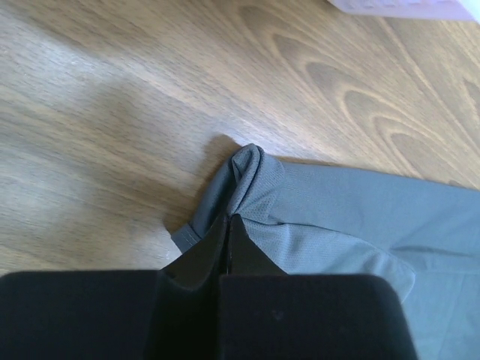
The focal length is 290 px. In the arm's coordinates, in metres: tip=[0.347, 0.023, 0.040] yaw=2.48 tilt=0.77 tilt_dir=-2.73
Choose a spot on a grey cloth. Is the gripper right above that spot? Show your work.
Grey cloth: at (319, 219)
Going straight down, the gripper lands at: (217, 211)
Offset right in the image ≈ 0.077 m
Offset up in the image ≈ -0.017 m
Image right, in the arm's axes = (cos(yaw), sin(yaw)) = (cos(2.48), sin(2.48)) = (-0.789, 0.614)
Image up, in the arm's axes = (-sin(yaw), cos(yaw)) = (-0.614, -0.789)
Move = offset right × image right + offset up × image up = 0.077 × (-0.789, 0.614) + (-0.017) × (-0.614, -0.789) = (-0.050, 0.061) m
Goal = tip + move = (0.347, 0.023) + (-0.050, 0.061) = (0.297, 0.084) m
Length of the move = √((-0.050)² + 0.061²) = 0.079 m
Lined up (within 0.02 m)? 0.079 ≥ 0.02, so no
